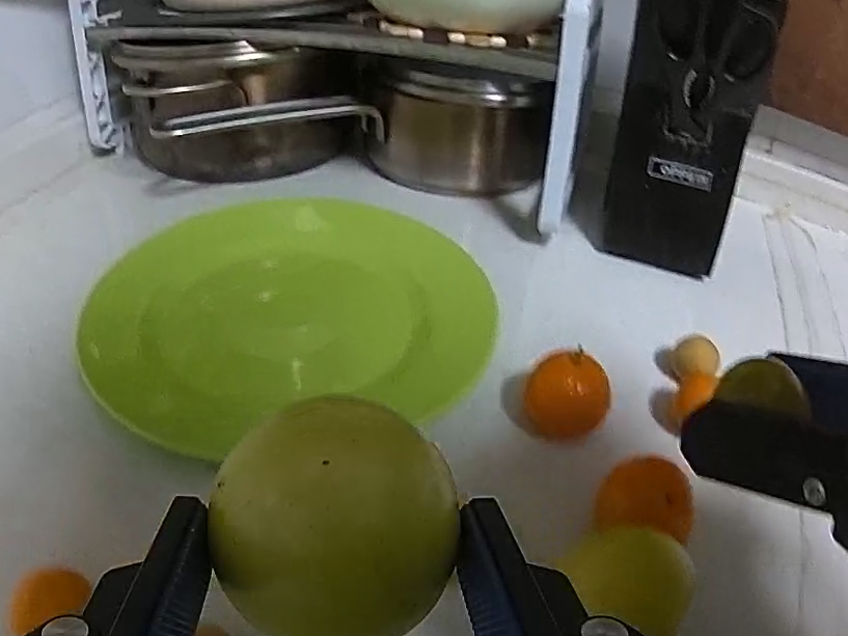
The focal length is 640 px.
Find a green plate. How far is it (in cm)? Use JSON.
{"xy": [256, 307], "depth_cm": 35.7}
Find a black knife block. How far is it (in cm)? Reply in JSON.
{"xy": [706, 40], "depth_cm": 28.4}
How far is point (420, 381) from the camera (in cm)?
29.7
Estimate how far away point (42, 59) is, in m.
0.470
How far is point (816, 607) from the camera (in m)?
0.199
